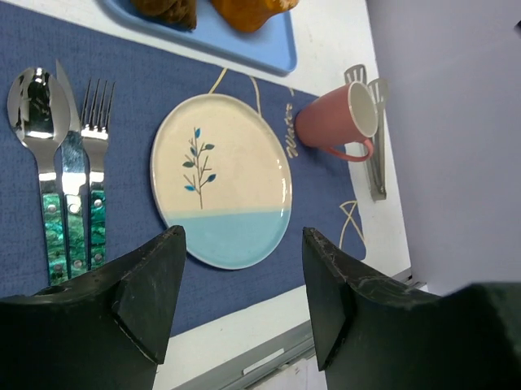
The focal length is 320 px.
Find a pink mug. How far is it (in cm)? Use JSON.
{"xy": [343, 117], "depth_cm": 43.2}
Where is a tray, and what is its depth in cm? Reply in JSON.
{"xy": [266, 49], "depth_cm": 47.8}
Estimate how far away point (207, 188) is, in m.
0.36
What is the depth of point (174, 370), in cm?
31.3
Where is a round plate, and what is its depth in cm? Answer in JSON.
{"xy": [221, 176], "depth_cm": 37.8}
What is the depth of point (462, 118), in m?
0.70
